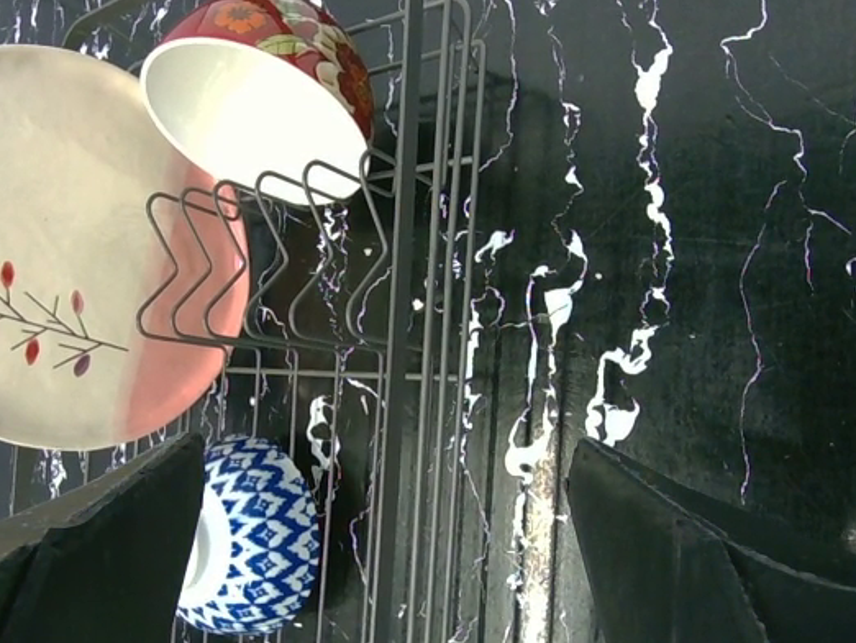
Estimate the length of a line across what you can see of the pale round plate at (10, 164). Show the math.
Physical size ≈ 20.1 cm
Opposite edges: (40, 48), (40, 446)
Size in pixels = 446 - 48 = 398 px
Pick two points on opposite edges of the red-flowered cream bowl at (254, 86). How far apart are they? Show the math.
Physical size ≈ 10.2 cm
Opposite edges: (153, 51), (371, 126)
Size in pixels = sqrt((371 - 153)^2 + (126 - 51)^2) = 231 px
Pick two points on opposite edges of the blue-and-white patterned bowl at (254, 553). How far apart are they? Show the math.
Physical size ≈ 10.2 cm
Opposite edges: (239, 634), (273, 445)
Size in pixels = sqrt((273 - 239)^2 + (634 - 445)^2) = 192 px
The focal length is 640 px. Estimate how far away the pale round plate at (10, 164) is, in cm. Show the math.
Distance from the camera = focal length * physical size / size in pixels = 640 * 20.1 / 398 = 32.3 cm
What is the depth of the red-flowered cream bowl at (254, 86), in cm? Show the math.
Distance from the camera = focal length * physical size / size in pixels = 640 * 10.2 / 231 = 28.3 cm
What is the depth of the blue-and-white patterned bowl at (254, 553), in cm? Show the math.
Distance from the camera = focal length * physical size / size in pixels = 640 * 10.2 / 192 = 34.0 cm
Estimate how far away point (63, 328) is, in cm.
33.8
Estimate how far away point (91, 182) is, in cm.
34.5
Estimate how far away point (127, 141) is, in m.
0.36
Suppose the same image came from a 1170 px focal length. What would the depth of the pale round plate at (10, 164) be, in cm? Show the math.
Distance from the camera = focal length * physical size / size in pixels = 1170 * 20.1 / 398 = 59.1 cm
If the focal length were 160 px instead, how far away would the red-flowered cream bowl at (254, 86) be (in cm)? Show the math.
Distance from the camera = focal length * physical size / size in pixels = 160 * 10.2 / 231 = 7.1 cm
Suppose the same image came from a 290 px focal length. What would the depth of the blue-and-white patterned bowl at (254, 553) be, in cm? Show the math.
Distance from the camera = focal length * physical size / size in pixels = 290 * 10.2 / 192 = 15.4 cm
